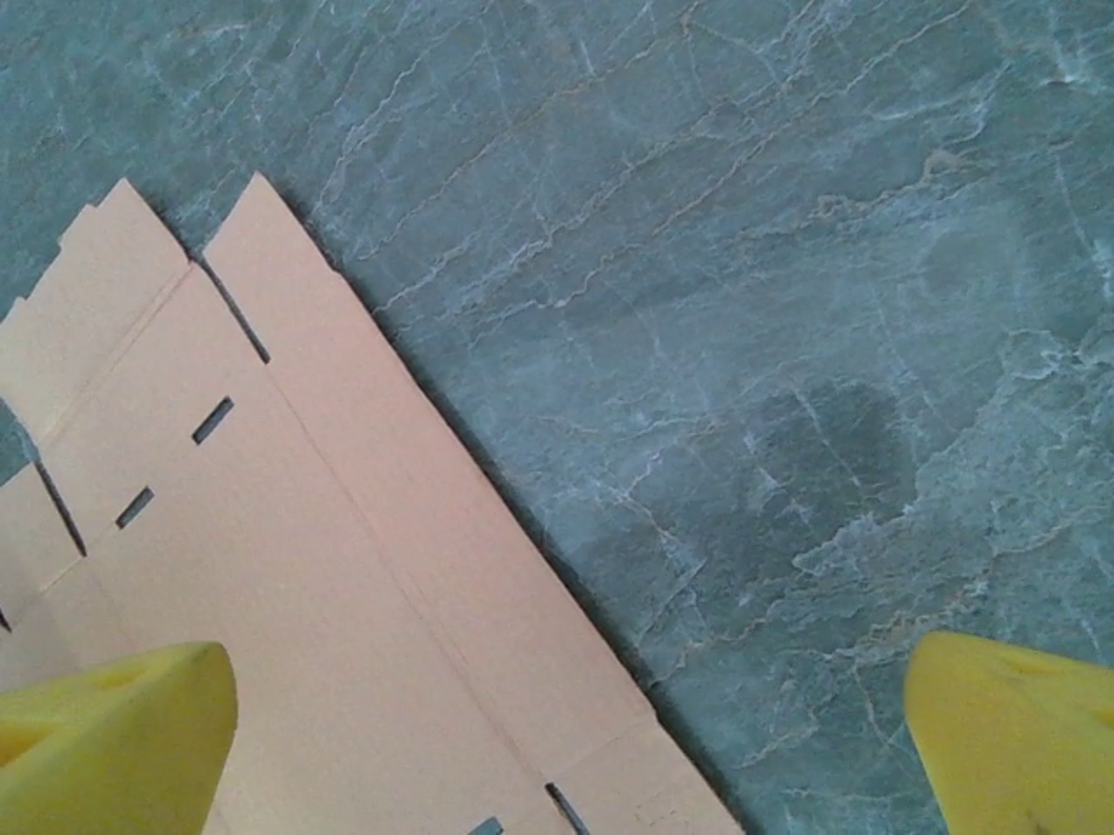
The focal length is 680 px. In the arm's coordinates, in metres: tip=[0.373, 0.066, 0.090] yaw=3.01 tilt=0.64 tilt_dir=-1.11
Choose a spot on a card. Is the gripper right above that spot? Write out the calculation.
Card: pixel (263, 522)
Where the gripper would land: (685, 577)
Error right in the image ≈ -0.128 m
Error up in the image ≈ 0.008 m
Image right, in the arm's axes = (cos(yaw), sin(yaw)) = (cos(3.01), sin(3.01)) = (-0.991, 0.131)
Image up, in the arm's axes = (-sin(yaw), cos(yaw)) = (-0.131, -0.991)
Move = error right · image right + error up · image up = -0.128 · (-0.991, 0.131) + 0.008 · (-0.131, -0.991) = (0.126, -0.025) m
Target = tip + move = (0.373, 0.066) + (0.126, -0.025) = (0.499, 0.041) m
Distance to move = √(0.126² + (-0.025)²) = 0.128 m
Lined up (within 0.02 m)? 0.128 ≥ 0.02, so no
